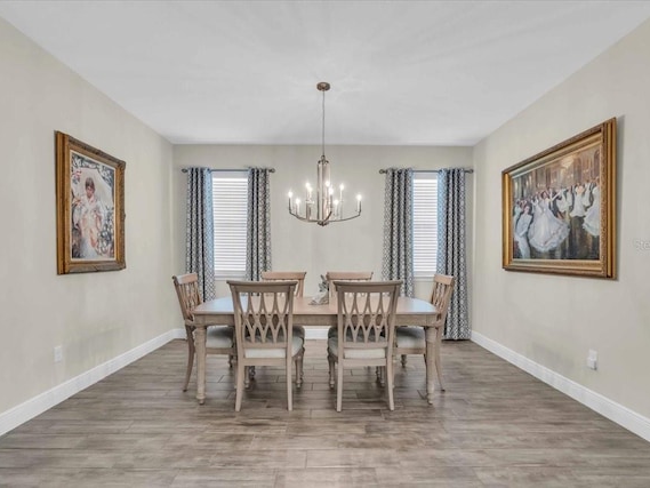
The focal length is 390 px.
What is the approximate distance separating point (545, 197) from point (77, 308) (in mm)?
4341

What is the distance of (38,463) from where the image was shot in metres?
2.23

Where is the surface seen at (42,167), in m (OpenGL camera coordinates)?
(-2.14, 0.58, -2.94)

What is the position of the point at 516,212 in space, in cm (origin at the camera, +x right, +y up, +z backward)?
(208, 35, -419)

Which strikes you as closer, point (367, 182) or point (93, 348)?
point (93, 348)

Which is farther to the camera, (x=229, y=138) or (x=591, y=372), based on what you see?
(x=229, y=138)

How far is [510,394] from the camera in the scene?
329 cm

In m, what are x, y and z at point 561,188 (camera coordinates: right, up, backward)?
(2.08, 0.49, -3.41)

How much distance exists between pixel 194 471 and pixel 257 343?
99cm

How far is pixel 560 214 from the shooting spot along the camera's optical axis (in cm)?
343

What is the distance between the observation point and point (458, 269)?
536cm

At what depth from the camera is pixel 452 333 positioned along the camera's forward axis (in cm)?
533

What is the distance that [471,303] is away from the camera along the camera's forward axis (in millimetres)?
5395

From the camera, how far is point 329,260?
550 centimetres

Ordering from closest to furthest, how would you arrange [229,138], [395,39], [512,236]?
[395,39]
[512,236]
[229,138]

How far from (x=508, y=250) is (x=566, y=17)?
244cm

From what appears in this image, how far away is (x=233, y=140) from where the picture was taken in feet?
17.2

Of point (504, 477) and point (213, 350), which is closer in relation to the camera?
point (504, 477)

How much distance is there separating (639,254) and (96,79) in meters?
4.50

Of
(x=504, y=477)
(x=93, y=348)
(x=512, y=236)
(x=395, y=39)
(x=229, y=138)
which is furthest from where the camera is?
(x=229, y=138)

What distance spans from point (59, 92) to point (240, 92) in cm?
146

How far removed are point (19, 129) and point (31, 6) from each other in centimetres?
80

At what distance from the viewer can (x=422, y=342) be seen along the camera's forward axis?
10.5 feet
